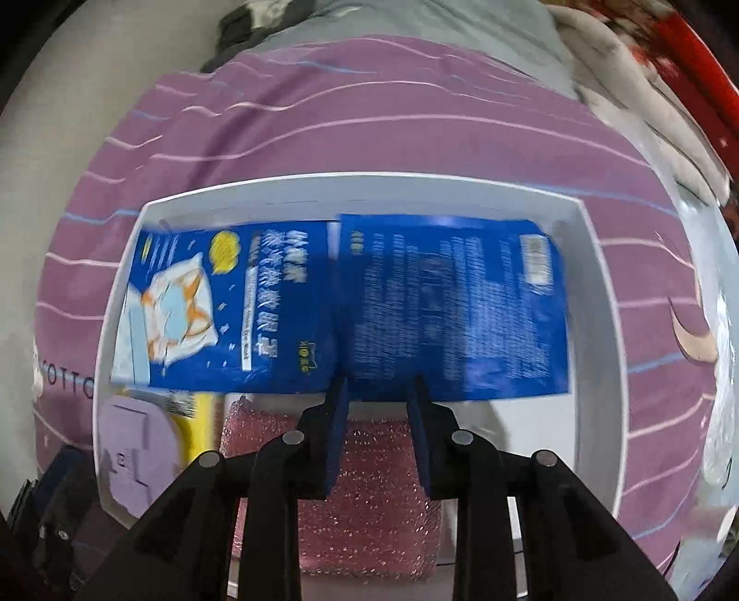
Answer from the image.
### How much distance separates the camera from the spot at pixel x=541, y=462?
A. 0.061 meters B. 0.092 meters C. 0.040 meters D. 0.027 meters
A

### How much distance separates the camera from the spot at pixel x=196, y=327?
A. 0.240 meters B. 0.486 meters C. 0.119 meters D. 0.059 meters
C

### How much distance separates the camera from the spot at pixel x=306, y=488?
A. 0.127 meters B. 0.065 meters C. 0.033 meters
B

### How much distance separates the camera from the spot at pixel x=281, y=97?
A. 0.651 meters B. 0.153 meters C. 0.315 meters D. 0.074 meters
B

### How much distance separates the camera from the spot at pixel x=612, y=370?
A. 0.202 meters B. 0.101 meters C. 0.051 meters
B

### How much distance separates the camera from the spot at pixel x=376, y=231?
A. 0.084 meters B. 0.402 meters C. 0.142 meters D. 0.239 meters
C

